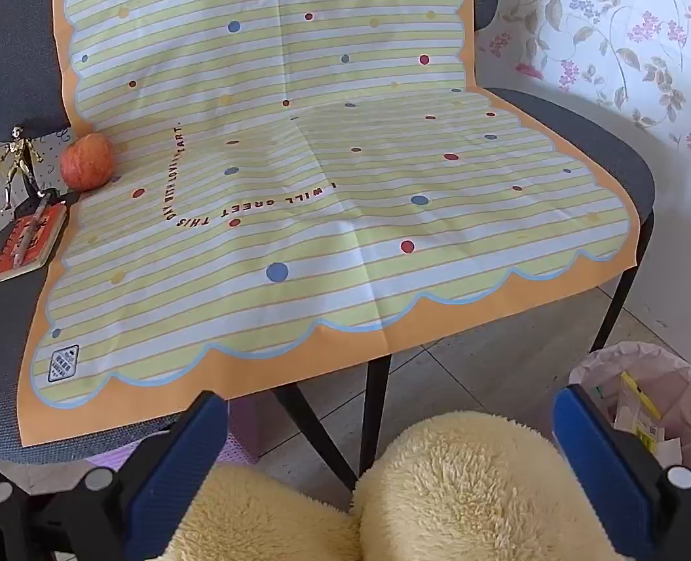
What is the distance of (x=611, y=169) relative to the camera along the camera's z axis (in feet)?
1.198

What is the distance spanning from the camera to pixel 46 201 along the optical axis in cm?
39.3

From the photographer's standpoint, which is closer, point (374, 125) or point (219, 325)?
point (219, 325)

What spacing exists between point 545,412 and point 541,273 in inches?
19.22

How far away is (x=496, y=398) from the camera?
0.693 meters

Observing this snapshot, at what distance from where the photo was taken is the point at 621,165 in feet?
1.221

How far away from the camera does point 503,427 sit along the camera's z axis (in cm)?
22.3

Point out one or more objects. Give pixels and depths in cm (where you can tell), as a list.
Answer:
- chair [600, 136]: 41.7 cm
- apple [88, 161]: 39.4 cm
- small gold figurine [18, 165]
- pen [32, 227]
- striped dotted cloth [293, 136]: 43.5 cm

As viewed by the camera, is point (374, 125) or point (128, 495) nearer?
point (128, 495)

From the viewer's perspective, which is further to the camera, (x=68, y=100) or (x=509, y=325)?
(x=509, y=325)

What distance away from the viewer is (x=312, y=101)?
517 millimetres

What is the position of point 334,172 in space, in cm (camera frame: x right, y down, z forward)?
(-1.1, -9.9, 36.1)

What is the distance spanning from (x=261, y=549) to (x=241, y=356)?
0.399ft

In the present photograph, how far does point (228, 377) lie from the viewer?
246 mm

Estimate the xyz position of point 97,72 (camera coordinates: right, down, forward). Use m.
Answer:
(-0.313, -0.251, 0.381)

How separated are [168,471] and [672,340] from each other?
999 millimetres

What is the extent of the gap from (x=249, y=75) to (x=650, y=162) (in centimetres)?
72.1

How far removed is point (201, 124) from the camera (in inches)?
18.94
